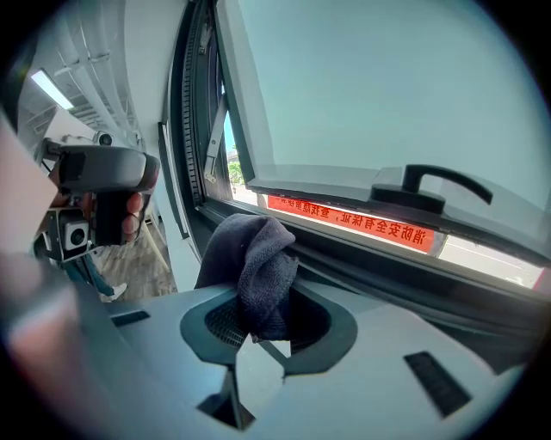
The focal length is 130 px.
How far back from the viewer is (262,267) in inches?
3.25

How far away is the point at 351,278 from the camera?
0.085 meters

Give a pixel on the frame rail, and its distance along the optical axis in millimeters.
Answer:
(362, 252), 84 millimeters

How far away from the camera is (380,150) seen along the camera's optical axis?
16.6 centimetres

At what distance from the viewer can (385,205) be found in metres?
0.167

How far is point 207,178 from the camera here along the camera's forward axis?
1.066 feet

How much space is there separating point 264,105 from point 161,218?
357.4 cm

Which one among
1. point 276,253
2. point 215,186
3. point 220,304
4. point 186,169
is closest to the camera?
point 220,304

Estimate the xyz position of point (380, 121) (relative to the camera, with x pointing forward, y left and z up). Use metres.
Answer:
(0.143, -0.168, 0.151)

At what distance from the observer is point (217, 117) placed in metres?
0.288

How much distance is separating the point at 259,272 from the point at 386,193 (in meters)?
0.209

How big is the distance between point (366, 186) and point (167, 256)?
2.093 metres

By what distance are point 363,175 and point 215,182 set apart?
369mm

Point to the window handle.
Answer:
(413, 178)

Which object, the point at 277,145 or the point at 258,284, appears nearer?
the point at 258,284

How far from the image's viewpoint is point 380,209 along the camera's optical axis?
0.172 metres

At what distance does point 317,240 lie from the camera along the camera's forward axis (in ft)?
0.364

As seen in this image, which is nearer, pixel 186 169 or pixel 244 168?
pixel 186 169

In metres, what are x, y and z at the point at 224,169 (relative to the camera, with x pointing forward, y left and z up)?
(0.378, 0.158, 0.147)
